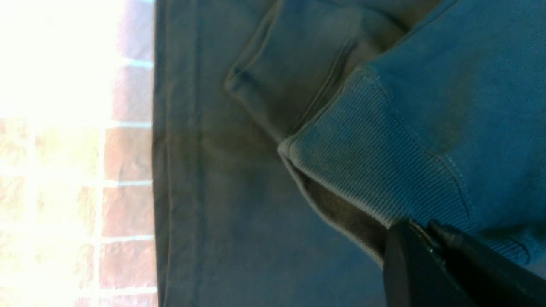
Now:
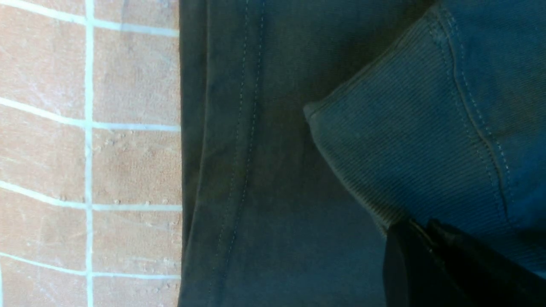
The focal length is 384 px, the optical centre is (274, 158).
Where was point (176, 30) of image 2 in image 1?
[150, 182]
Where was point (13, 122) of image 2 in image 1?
[49, 245]
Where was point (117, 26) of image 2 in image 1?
[116, 183]
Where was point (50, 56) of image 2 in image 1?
[75, 204]
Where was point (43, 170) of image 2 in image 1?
[66, 274]
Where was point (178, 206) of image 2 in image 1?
[155, 290]
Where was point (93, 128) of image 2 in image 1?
[99, 244]
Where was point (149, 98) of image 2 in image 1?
[134, 222]
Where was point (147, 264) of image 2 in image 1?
out of view
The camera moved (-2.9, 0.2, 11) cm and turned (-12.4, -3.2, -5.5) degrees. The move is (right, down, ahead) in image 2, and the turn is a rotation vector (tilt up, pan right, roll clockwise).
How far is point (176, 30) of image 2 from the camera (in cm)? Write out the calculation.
Match in image 1: (150, 182)
Lens distortion: small
Without the rotation = (150, 182) rotated by (12.4, 3.2, 5.5) degrees = (174, 88)
Disparity in y = 88 - 30 = 58 px
Pixels from centre = 88 - 158 = -70 px
Depth = (focal length * move down - pixels from centre * move ahead) / disparity = (384 * 0.2 - (-70) * 11) / 58 = (76.8 - (-770)) / 58 = 846.8 / 58 = 14.6 cm
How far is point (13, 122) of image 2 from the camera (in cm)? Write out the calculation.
Match in image 1: (49, 245)
Lens distortion: small
Without the rotation = (49, 245) rotated by (12.4, 3.2, 5.5) degrees = (78, 140)
Disparity in x = 78 - 13 = 65 px
Pixels from centre = 78 - 274 = -196 px
Depth = (focal length * move right - pixels from centre * move ahead) / disparity = (384 * (-2.9) - (-196) * 11) / 65 = (-1113.6 - (-2156)) / 65 = 1042.4 / 65 = 16.0 cm
